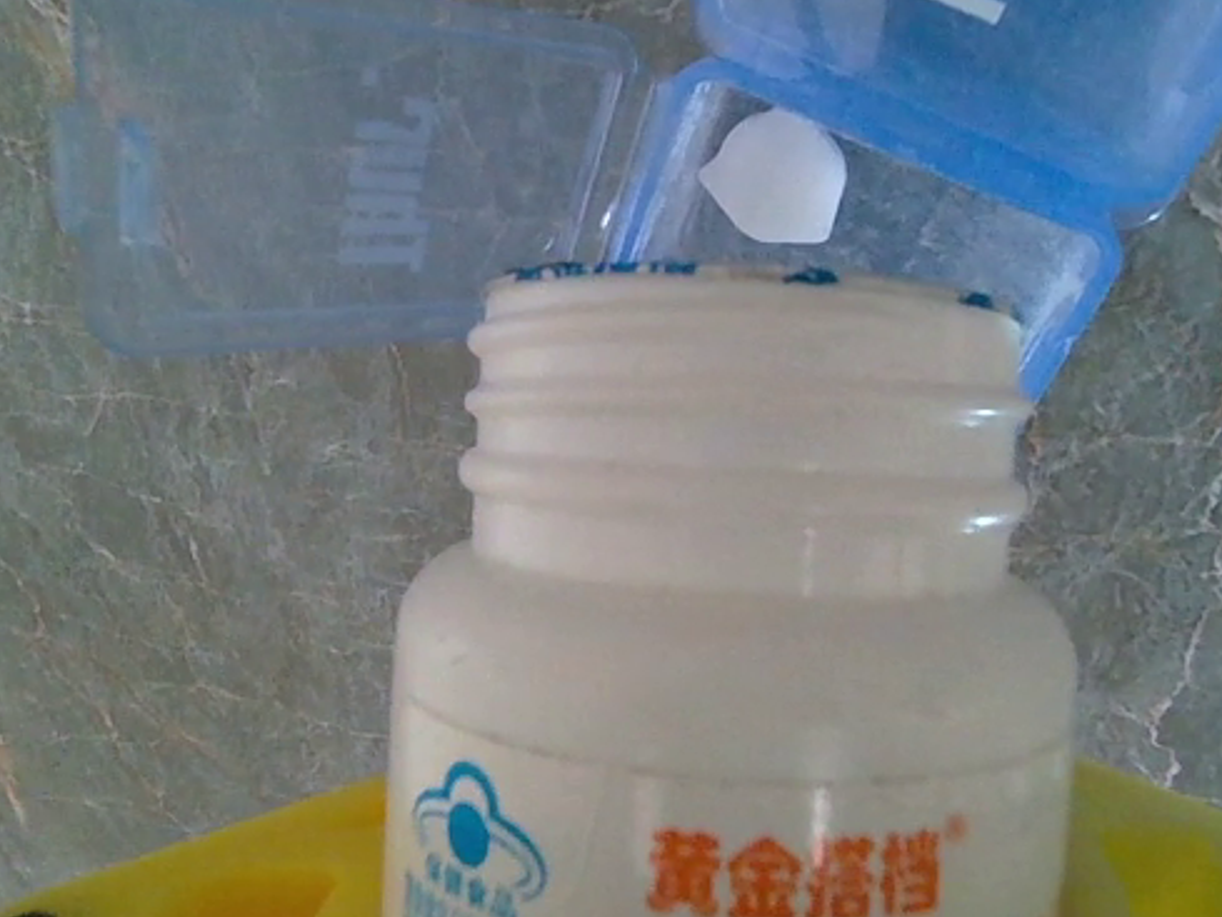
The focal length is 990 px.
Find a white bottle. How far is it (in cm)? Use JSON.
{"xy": [735, 690], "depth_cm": 5.3}
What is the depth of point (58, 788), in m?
0.211
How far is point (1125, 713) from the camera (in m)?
0.126
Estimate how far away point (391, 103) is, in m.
0.068
